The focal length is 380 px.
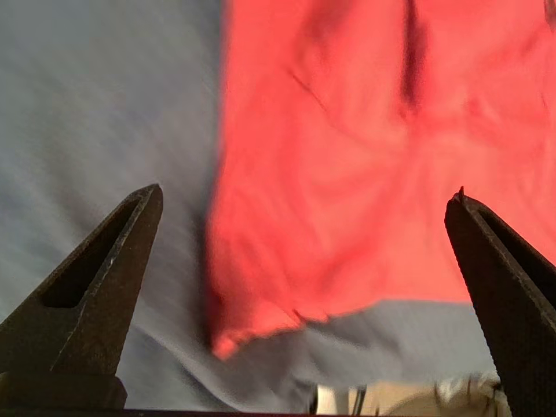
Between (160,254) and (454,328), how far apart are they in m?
0.24

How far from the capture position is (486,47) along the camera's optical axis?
0.623 ft

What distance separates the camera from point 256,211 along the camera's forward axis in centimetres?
17.8

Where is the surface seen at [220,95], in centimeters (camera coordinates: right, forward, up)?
(-2.4, 16.1, 4.8)

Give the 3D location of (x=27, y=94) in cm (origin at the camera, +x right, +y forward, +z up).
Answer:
(-8.8, 13.2, 4.0)

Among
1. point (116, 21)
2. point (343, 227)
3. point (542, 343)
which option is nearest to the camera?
point (542, 343)

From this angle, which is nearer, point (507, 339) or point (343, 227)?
point (507, 339)

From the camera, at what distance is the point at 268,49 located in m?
0.16

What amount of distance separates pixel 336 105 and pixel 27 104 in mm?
123

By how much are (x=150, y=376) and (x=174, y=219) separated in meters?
0.08

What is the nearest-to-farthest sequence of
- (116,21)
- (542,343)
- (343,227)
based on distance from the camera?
(542,343) < (116,21) < (343,227)

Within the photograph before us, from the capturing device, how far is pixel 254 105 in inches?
6.47

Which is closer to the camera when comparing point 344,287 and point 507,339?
point 507,339

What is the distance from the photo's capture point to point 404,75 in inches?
7.22

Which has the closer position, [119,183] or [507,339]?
[507,339]

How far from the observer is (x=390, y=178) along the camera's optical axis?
0.20m

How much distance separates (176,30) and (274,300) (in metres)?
0.12

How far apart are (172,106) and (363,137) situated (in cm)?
9.1

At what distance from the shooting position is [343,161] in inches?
7.29

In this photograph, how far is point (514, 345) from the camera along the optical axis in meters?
0.09

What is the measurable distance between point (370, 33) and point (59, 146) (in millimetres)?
137

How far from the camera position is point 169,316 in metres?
0.17

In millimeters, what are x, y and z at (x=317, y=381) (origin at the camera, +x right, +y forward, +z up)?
(23, 226, -104)
